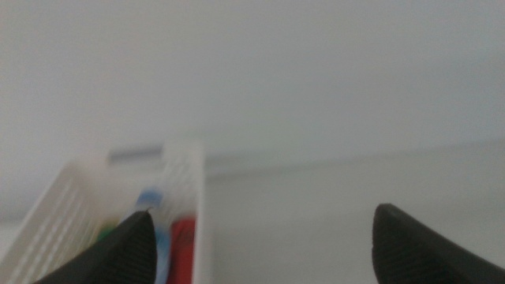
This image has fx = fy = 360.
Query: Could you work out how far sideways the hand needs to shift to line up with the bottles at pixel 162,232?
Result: left: 12.2 centimetres
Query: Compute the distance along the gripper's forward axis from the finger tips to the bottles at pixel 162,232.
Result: 29.2 centimetres
